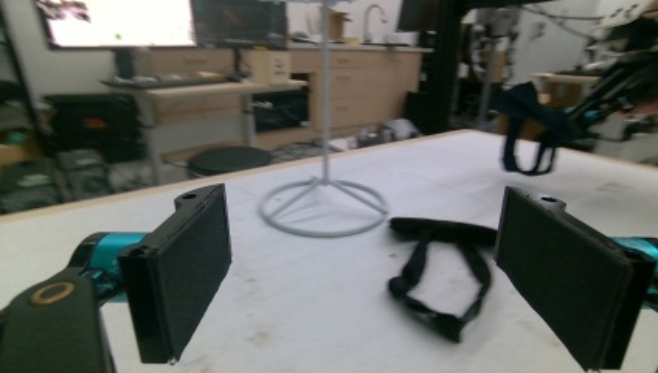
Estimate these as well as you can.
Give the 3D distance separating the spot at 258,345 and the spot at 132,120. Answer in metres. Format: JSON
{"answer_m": 2.632}
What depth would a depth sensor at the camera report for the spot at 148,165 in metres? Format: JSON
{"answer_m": 2.384}
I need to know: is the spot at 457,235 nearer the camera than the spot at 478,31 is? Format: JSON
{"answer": true}
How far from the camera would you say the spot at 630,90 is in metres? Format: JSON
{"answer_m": 0.361}
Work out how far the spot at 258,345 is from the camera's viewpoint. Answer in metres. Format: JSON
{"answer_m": 0.193}
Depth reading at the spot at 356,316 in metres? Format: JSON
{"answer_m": 0.215}
